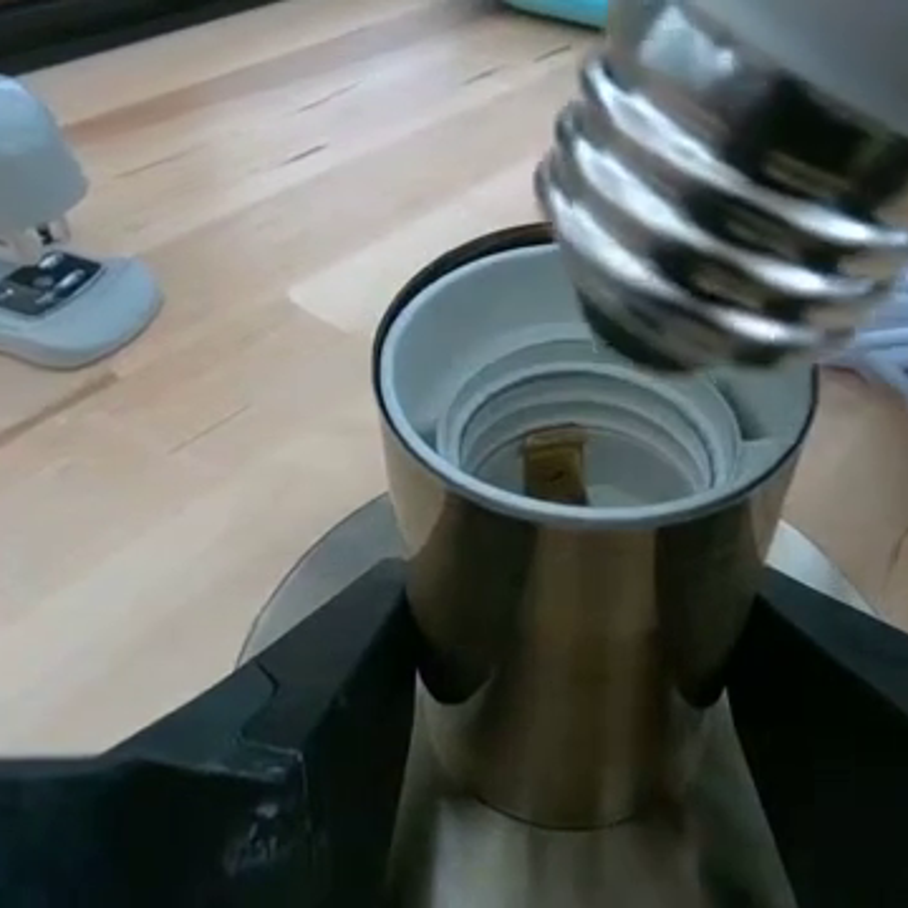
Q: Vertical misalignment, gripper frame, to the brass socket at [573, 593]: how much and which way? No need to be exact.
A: up by 2 cm
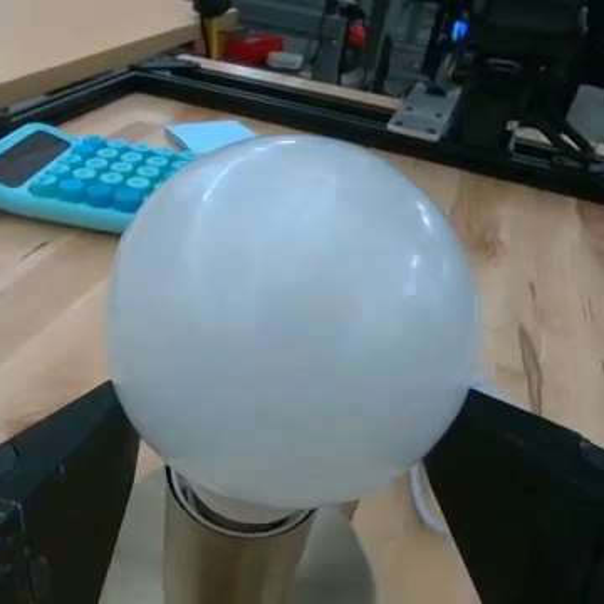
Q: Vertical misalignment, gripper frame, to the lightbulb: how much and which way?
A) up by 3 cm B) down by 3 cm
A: A)
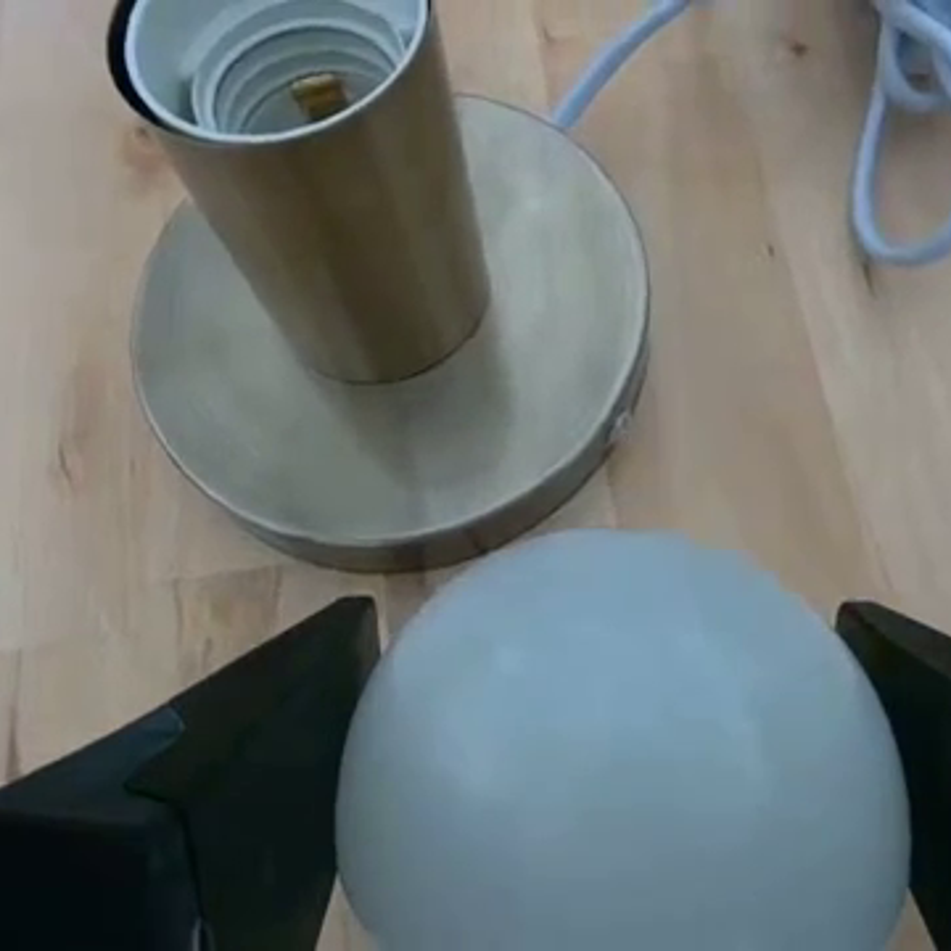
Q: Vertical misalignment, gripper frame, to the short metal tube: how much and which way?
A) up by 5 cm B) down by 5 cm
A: A)
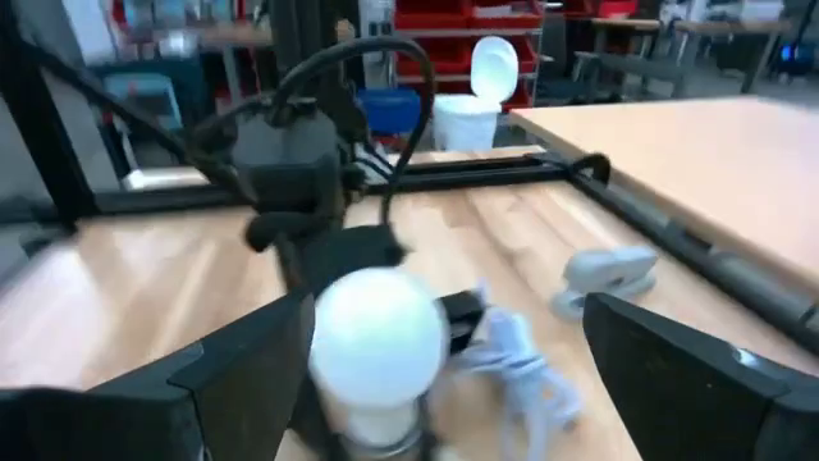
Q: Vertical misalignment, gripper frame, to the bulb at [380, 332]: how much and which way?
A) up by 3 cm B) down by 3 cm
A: B)
